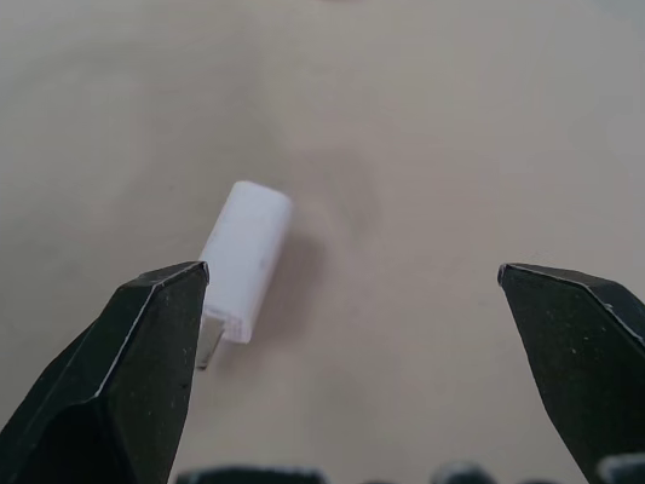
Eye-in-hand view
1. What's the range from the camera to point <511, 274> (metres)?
0.099 m
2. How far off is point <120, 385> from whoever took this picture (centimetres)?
6.1 cm
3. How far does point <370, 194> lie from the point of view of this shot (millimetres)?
206 mm
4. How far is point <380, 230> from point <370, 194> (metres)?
0.018 m
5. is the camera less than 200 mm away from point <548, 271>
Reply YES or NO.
YES
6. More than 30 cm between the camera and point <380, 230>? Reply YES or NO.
NO
